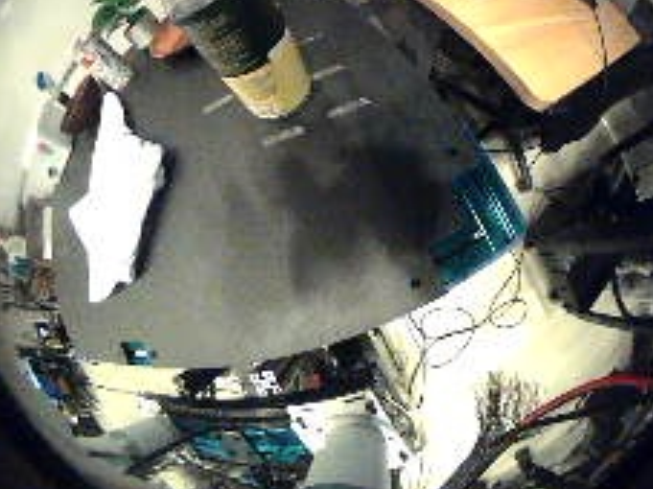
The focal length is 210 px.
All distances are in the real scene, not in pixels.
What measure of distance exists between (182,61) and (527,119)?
3.368 ft

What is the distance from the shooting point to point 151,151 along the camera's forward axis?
219mm

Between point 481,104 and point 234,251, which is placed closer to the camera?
point 234,251

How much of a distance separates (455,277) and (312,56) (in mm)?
308

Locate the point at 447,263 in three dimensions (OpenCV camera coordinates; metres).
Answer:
(0.113, 0.023, 0.191)

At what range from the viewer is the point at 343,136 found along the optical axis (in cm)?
19.8

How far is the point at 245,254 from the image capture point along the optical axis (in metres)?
0.222

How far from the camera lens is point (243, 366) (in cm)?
22.6

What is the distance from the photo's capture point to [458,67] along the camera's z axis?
2.700 feet

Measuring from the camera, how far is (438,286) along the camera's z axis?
0.181 meters

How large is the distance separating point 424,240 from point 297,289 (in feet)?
0.406

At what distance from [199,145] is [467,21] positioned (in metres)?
0.442

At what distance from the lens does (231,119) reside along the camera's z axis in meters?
0.230

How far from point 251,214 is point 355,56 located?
22.7 cm

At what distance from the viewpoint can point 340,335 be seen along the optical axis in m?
0.200

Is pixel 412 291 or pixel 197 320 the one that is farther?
pixel 197 320

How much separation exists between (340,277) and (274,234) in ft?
0.250

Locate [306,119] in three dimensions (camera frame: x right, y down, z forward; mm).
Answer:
(-24, -133, 207)

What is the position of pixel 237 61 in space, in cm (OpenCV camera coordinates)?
(-7.4, -13.4, 12.0)

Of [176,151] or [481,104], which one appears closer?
[176,151]

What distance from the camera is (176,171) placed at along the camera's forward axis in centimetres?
24.9
